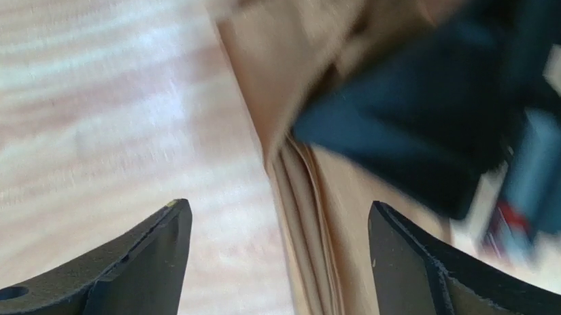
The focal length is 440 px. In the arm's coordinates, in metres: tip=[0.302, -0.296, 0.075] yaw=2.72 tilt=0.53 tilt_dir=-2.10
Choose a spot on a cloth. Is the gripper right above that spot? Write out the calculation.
Cloth: pixel (304, 36)
Going straight down, the gripper lands at: (272, 153)
Error right in the picture ≈ 0.012 m
Error up in the picture ≈ 0.055 m
Picture right, in the arm's axes = (cos(yaw), sin(yaw)) = (cos(2.72), sin(2.72)) = (-0.912, 0.409)
Picture up, in the arm's axes = (-sin(yaw), cos(yaw)) = (-0.409, -0.912)
Move = error right × picture right + error up × picture up = 0.012 × (-0.912, 0.409) + 0.055 × (-0.409, -0.912) = (-0.033, -0.045) m
Goal = tip + move = (0.302, -0.296) + (-0.033, -0.045) = (0.269, -0.341) m
Distance to move = √((-0.033)² + (-0.045)²) = 0.056 m
Lined up (within 0.02 m)? 0.056 ≥ 0.02, so no
